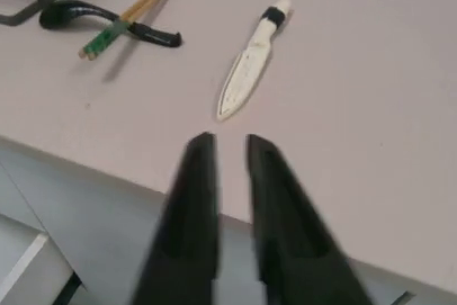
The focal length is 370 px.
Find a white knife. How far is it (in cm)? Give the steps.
Pixel: (248, 65)
Endpoints: (239, 53), (265, 65)
Size in pixels = √((265 − 239)² + (65 − 53)²) = 29 px
True size ≈ 2.9 cm
Distance = focal length × true size ÷ size in pixels = 370 × 2.9 ÷ 29 = 37.0 cm
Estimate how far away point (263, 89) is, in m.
0.351
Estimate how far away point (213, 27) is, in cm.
43.6
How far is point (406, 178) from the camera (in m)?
0.281
